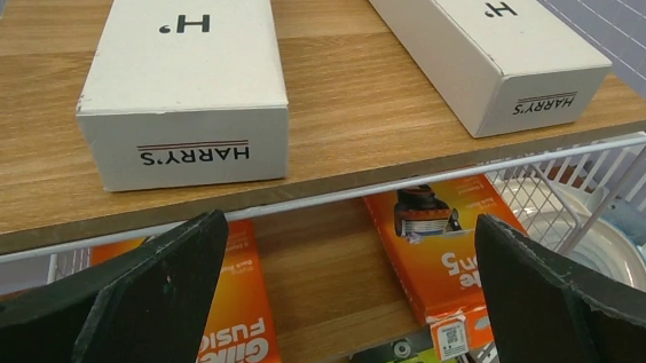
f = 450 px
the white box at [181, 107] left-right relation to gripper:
Left.
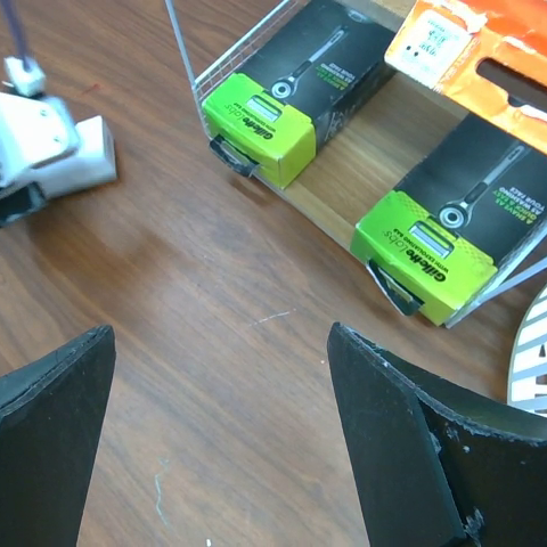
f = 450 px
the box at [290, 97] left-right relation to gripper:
Right.
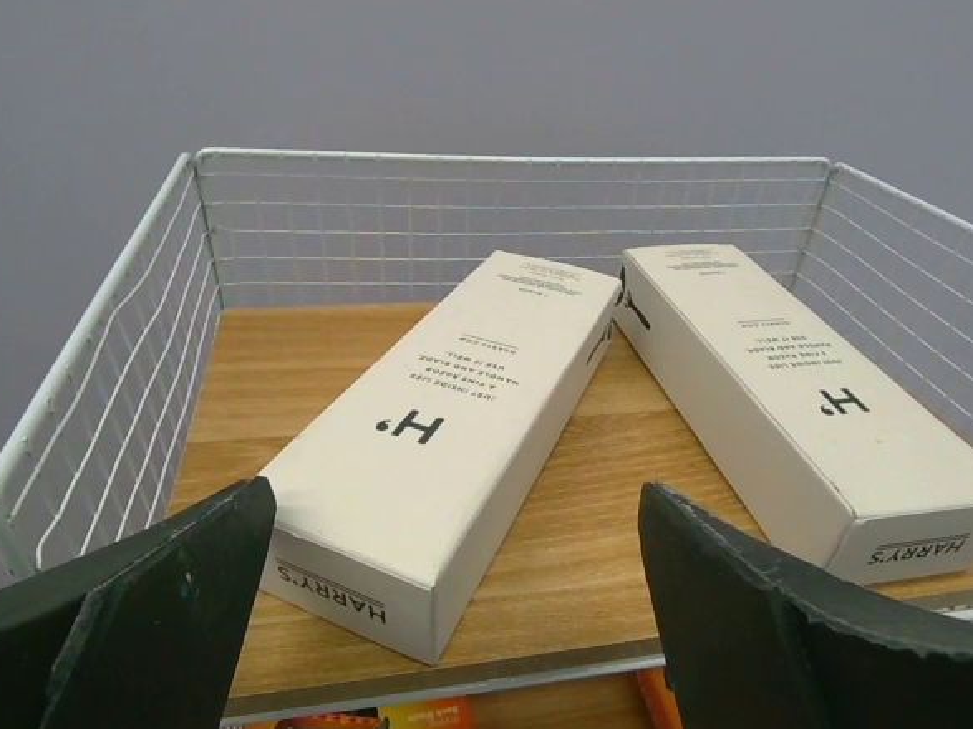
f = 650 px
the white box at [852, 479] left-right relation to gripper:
Right.
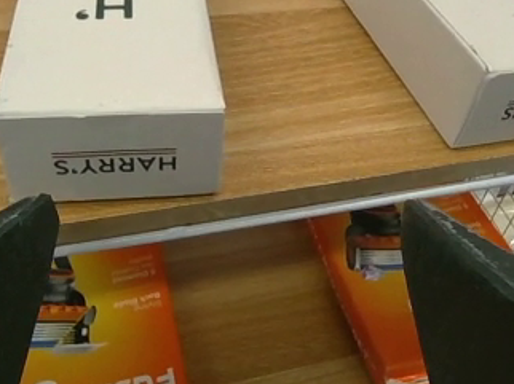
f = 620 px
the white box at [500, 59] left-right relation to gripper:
Right.
